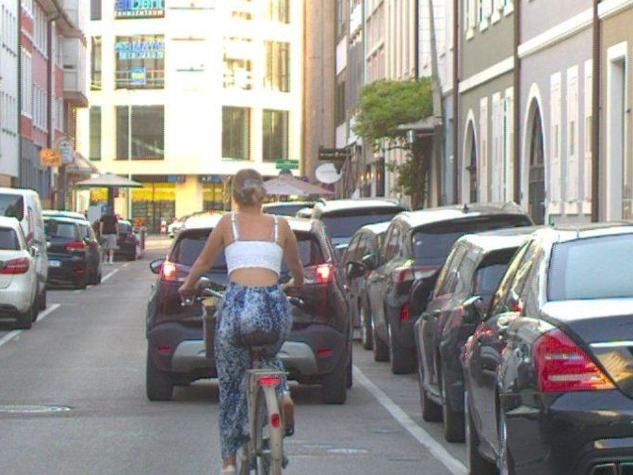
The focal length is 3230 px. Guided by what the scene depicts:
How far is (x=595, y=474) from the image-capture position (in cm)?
1506

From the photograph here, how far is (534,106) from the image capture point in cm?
5681

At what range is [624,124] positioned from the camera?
43.5 m

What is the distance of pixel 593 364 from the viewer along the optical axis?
14.9 meters

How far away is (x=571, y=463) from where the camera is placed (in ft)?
48.6

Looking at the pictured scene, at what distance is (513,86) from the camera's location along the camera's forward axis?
60.7 meters

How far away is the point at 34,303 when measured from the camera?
4388 centimetres

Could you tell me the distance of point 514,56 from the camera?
2381 inches

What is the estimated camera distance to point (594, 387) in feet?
48.8
